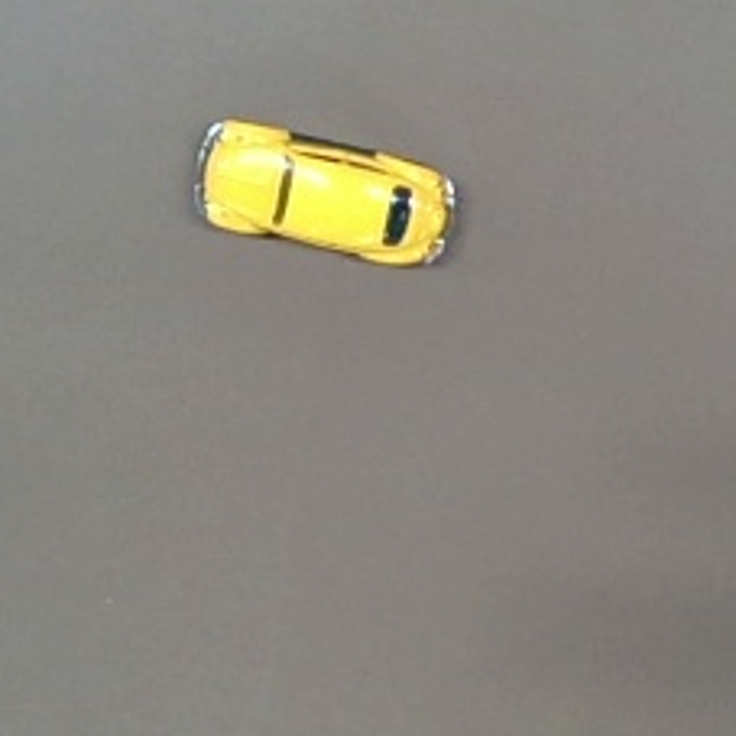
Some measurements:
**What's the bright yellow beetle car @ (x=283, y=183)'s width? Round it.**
Approx. 5 cm.

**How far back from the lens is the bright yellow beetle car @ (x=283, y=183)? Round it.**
Approx. 53 cm.

